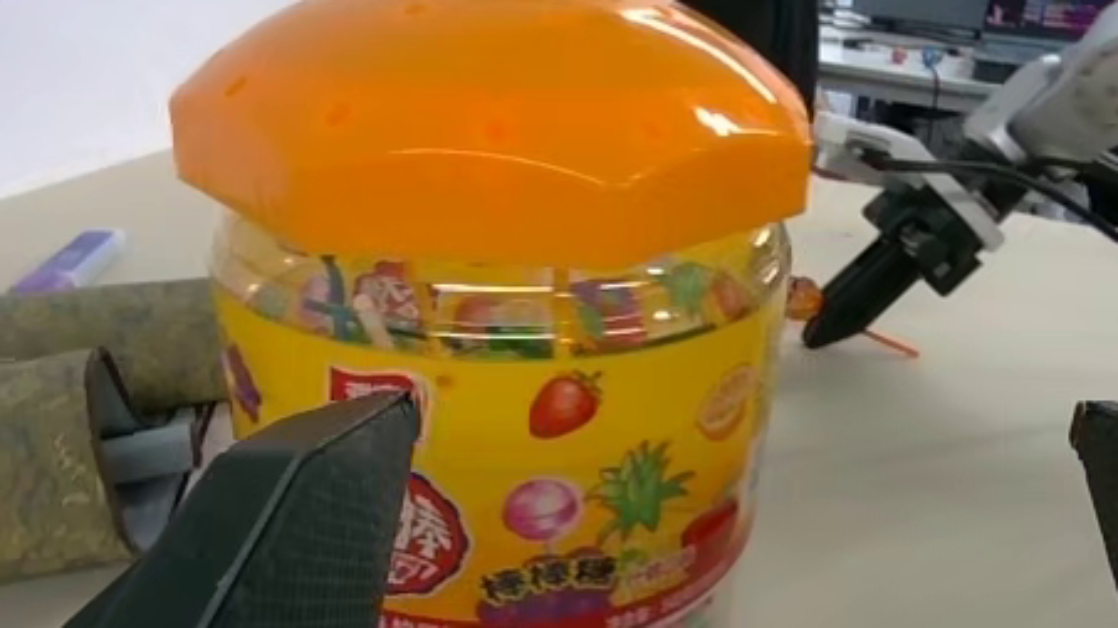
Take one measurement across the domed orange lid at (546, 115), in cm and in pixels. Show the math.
Real size ≈ 12.1 cm
Endpoints: (177, 93), (806, 132)
Size in the image = √((806 - 177)² + (132 - 93)²) = 630 px
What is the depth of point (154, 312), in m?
0.42
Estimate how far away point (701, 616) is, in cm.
24.7
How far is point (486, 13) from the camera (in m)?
0.18
